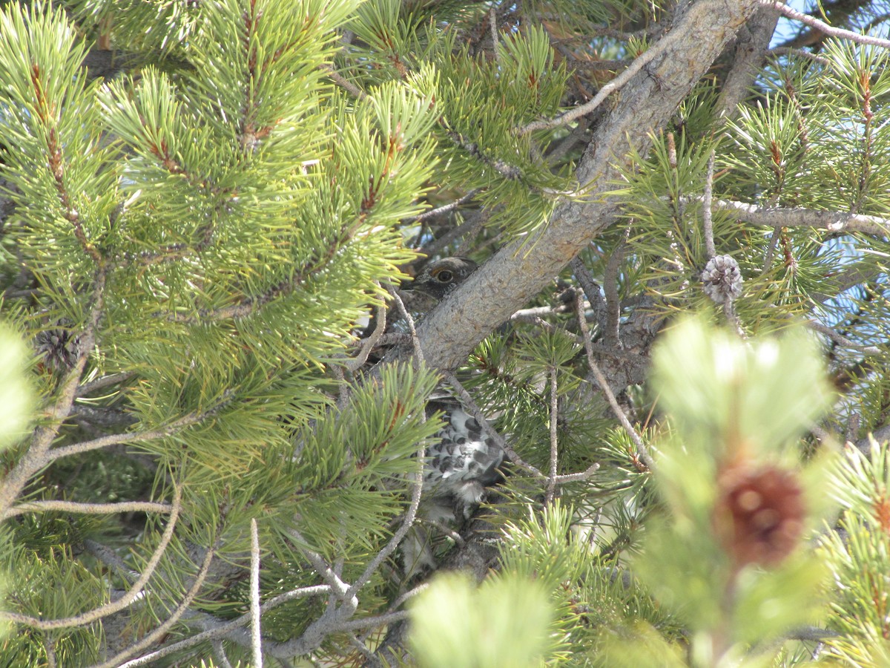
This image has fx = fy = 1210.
Operator: Does pixel (x=697, y=16) lie farther from the camera than pixel (x=101, y=332)? True or false?
Robot: True.
Operator: Does the pine cone seen at (x=758, y=513) lie farther from the camera than the bird seen at (x=453, y=444)? True or false?
Robot: False.
Operator: Does pixel (x=262, y=1) lie farther from the camera than pixel (x=486, y=306)? True or false?
Robot: False.
